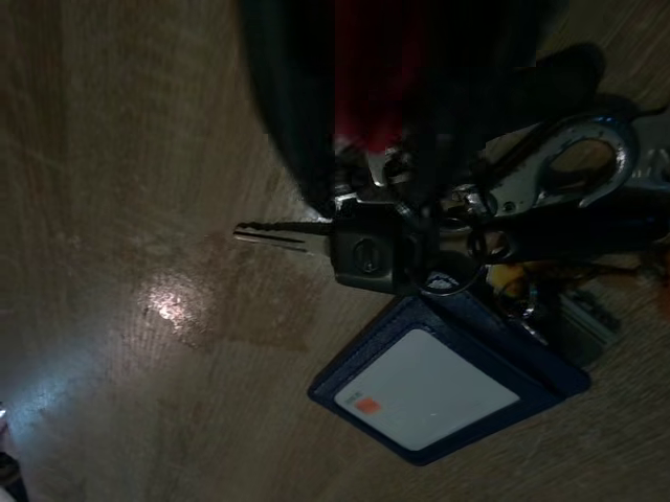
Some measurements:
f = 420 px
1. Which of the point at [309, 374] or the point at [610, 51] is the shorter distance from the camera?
the point at [610, 51]
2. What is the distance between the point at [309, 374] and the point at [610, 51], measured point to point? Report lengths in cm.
~16.4 centimeters
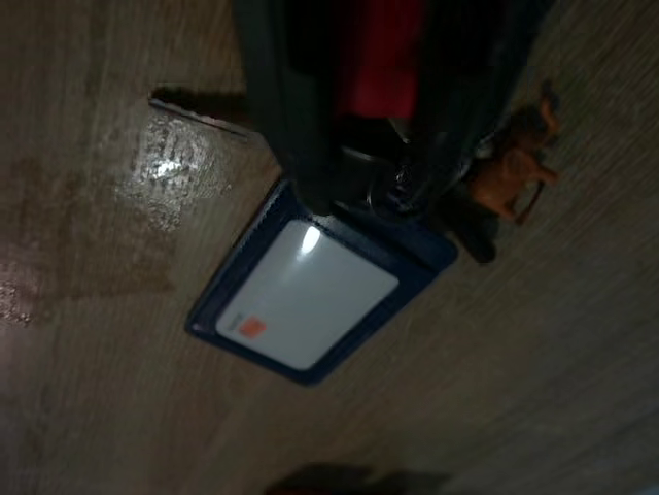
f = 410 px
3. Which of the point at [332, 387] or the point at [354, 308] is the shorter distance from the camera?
the point at [354, 308]
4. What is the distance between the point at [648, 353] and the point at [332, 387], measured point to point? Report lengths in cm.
~18.6 centimeters
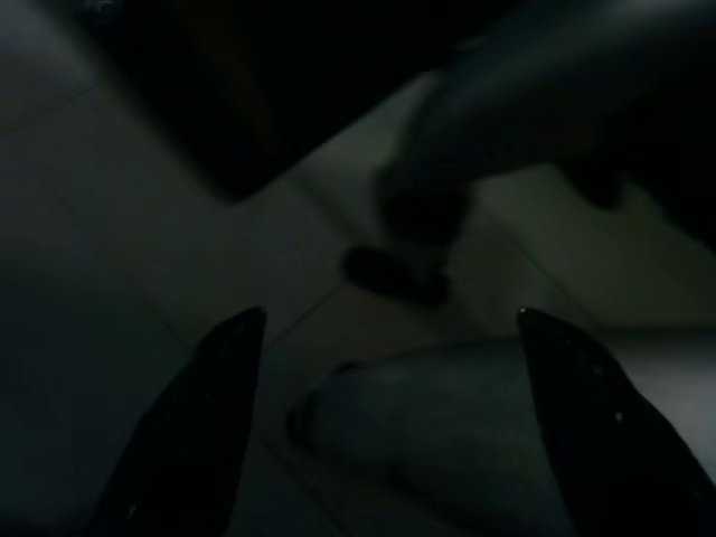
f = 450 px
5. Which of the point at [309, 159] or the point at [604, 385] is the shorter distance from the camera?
the point at [604, 385]
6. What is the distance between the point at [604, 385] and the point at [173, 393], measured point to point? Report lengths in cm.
~7.4 centimeters
